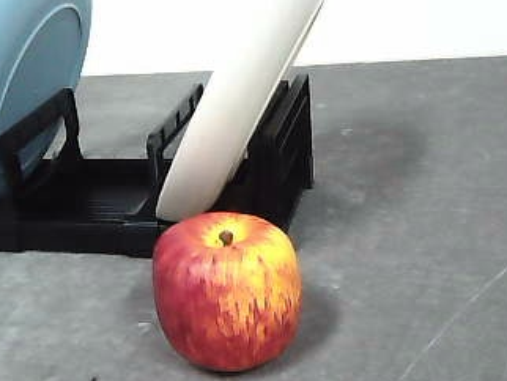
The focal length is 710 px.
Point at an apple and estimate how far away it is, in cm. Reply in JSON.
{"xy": [227, 282], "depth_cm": 30.4}
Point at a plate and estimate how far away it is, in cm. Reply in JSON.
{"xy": [13, 43], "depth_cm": 39.8}
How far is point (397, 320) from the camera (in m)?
0.358
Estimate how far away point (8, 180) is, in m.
0.456
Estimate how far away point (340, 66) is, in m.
0.731
